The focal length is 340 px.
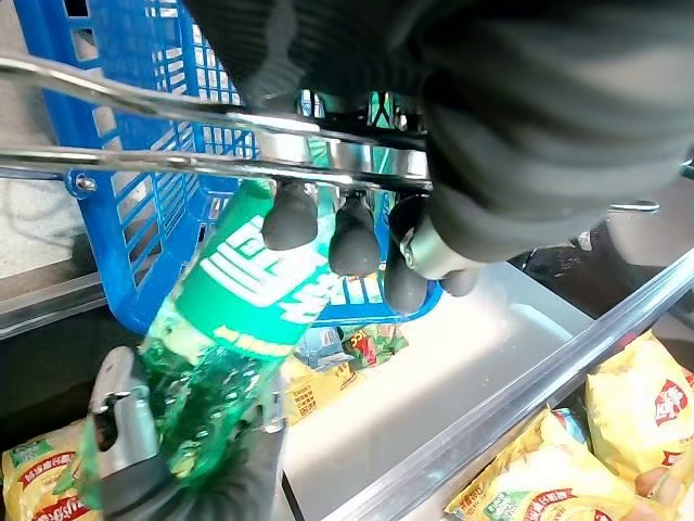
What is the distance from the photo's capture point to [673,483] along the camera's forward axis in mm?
538

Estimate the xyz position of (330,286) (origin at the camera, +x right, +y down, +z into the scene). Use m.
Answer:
(-0.012, 0.003, 0.163)

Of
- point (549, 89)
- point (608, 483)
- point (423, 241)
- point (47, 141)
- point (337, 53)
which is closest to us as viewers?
point (549, 89)

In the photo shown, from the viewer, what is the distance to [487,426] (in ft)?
1.226

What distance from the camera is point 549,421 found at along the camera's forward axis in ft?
1.391

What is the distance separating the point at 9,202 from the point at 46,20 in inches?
18.90

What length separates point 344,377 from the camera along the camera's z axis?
2.293 ft

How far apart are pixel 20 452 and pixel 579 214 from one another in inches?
30.19

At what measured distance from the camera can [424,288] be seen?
4.79 inches

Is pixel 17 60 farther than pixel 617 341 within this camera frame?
No

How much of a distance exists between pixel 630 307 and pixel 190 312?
0.638 m

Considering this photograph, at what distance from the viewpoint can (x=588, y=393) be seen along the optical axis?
1.579ft

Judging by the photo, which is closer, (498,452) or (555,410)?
(498,452)

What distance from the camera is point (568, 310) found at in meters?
0.927

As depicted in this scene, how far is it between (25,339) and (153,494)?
488 millimetres

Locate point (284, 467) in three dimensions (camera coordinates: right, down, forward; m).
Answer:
(-0.128, 0.340, 0.616)

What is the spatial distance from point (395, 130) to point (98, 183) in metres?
0.201

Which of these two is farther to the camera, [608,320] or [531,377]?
[608,320]

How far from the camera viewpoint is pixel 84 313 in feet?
1.604

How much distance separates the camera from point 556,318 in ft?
2.973

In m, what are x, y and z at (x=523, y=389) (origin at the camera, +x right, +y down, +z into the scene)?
(0.203, 0.131, 0.408)

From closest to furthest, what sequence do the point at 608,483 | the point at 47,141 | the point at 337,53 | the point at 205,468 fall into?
the point at 337,53 → the point at 205,468 → the point at 608,483 → the point at 47,141

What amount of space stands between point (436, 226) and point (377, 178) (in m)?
0.037
